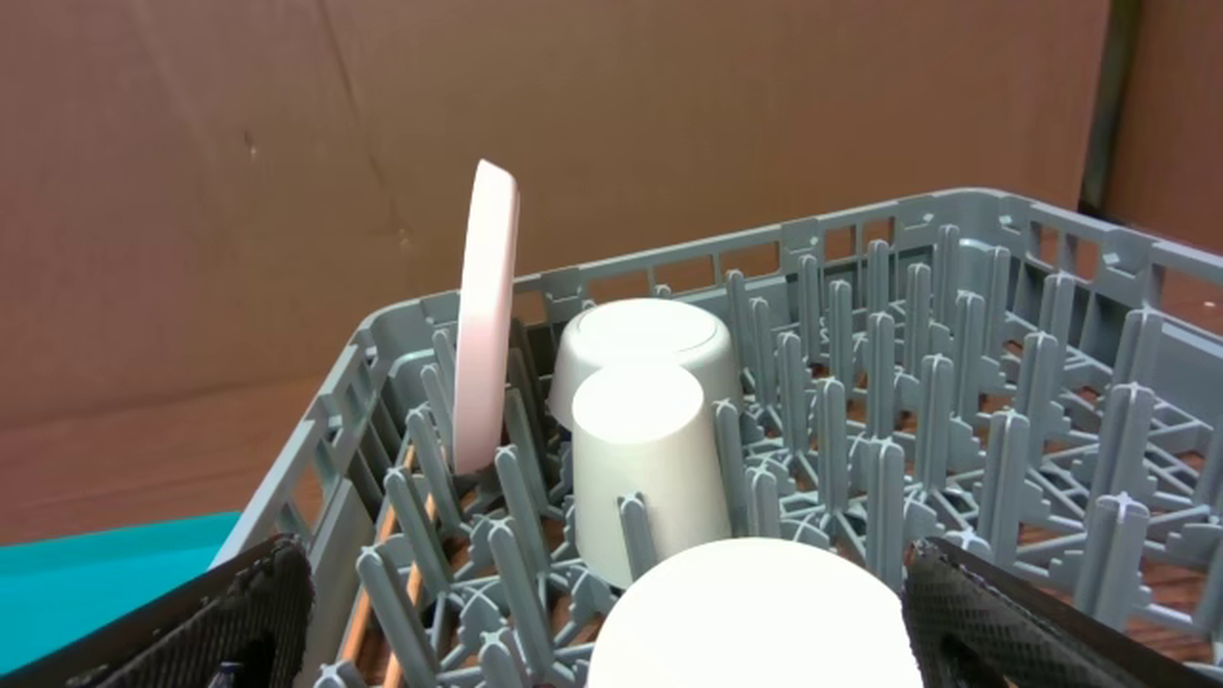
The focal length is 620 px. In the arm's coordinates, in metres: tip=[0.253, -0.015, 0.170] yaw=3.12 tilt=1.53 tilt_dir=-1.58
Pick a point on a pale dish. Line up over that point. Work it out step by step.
Pale dish: at (744, 622)
Spot straight below the gripper: below the picture
Offset right in the picture ≈ 0.026 m
Offset up in the picture ≈ 0.058 m
Picture right, in the arm's axes = (cos(yaw), sin(yaw)) = (cos(3.12), sin(3.12)) = (-1.000, 0.022)
Picture up, in the arm's axes = (-sin(yaw), cos(yaw)) = (-0.022, -1.000)
Move = offset right × picture right + offset up × picture up = 0.026 × (-1.000, 0.022) + 0.058 × (-0.022, -1.000) = (-0.027, -0.057) m
Goal = tip + move = (0.253, -0.015) + (-0.027, -0.057) = (0.226, -0.072) m
Distance to move = √((-0.027)² + (-0.057)²) = 0.063 m
Lined up before moving (within 0.02 m)? 0.063 ≥ 0.02, so no
